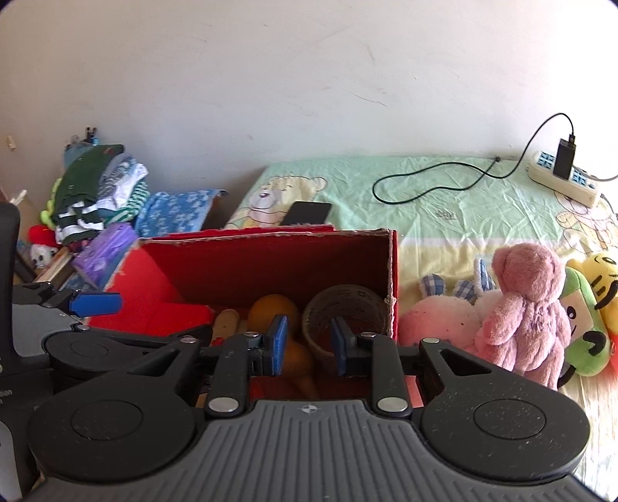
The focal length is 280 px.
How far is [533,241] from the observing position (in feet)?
1.020

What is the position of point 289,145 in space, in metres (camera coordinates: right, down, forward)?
(-0.046, -0.217, 0.571)

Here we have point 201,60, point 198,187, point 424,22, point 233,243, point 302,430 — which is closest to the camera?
point 302,430

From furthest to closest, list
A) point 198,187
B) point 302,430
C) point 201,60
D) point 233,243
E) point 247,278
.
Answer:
point 198,187, point 201,60, point 247,278, point 233,243, point 302,430

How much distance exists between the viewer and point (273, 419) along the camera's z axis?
0.051 m

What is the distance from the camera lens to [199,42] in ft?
1.404

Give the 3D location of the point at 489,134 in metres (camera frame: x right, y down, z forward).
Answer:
(0.341, -0.220, 0.443)

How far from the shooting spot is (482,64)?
352 millimetres

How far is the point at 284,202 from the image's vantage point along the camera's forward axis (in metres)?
0.485

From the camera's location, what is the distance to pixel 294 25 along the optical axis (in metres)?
0.387

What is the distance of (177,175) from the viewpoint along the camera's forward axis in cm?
69.3

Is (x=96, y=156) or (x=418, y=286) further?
(x=96, y=156)

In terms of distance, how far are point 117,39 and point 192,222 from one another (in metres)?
0.505

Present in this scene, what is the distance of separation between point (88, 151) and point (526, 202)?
915 millimetres

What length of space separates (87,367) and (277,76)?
53.7 cm

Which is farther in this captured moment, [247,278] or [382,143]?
[382,143]

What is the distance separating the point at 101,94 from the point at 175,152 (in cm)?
29.9

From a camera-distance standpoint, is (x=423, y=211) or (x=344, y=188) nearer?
(x=423, y=211)

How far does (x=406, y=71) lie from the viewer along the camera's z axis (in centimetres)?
40.8

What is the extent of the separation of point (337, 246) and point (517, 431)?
199 millimetres

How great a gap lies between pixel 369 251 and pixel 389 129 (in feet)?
1.209

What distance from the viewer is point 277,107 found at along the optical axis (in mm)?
515

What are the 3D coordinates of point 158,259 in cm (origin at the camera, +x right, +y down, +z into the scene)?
(-17.5, 1.2, 29.7)
